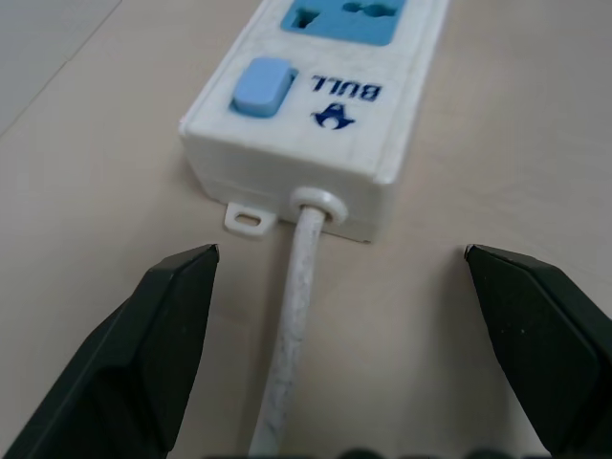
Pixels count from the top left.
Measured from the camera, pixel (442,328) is 10.3cm away.
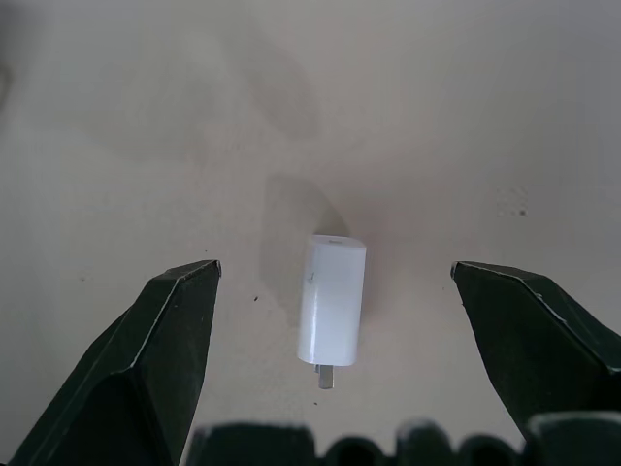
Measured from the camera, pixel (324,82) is 17.2cm away.
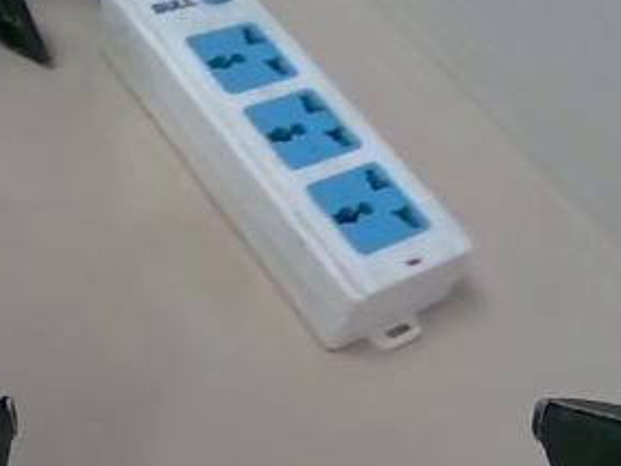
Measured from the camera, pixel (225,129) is 31.2cm away.
